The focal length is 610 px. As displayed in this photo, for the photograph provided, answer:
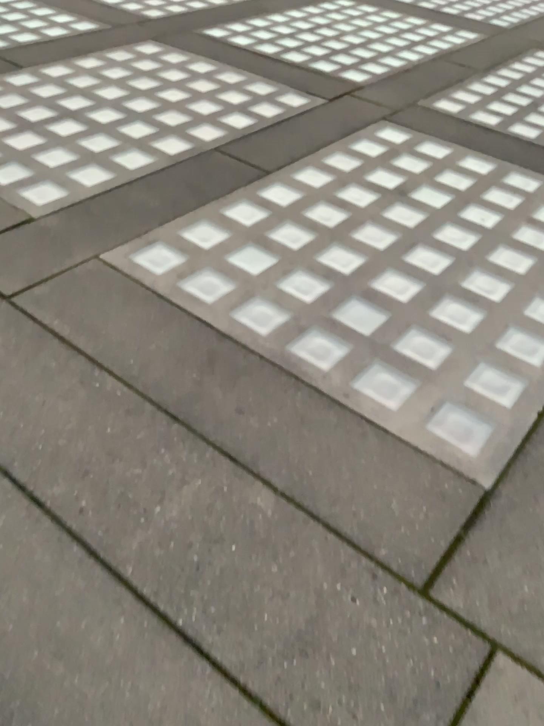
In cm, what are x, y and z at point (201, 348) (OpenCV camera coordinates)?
(-24, -2, 209)

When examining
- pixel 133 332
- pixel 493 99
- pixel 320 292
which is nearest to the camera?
pixel 133 332

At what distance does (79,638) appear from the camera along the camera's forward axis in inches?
52.8

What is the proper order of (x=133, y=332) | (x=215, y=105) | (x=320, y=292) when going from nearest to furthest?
1. (x=133, y=332)
2. (x=320, y=292)
3. (x=215, y=105)

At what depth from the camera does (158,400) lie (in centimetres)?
190

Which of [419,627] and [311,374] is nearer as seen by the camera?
[419,627]

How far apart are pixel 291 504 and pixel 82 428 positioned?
2.16 ft

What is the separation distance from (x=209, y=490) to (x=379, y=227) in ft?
5.46

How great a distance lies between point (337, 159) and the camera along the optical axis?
3.38 meters

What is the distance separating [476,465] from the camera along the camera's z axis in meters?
1.79

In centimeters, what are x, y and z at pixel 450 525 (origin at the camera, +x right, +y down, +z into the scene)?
(48, 45, 164)

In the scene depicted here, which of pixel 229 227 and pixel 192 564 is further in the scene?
pixel 229 227

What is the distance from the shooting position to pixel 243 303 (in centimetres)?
232

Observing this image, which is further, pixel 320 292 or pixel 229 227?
pixel 229 227

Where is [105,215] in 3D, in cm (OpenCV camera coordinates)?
(-74, -62, 271)

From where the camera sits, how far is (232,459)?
5.73ft

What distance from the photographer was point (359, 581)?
4.88 feet

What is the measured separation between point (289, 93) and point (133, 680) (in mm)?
3762

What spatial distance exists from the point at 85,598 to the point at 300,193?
221 cm

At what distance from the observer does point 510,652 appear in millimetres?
1386

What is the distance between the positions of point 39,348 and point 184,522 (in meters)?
0.84

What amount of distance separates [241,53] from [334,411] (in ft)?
12.3

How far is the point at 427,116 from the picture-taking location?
4008mm
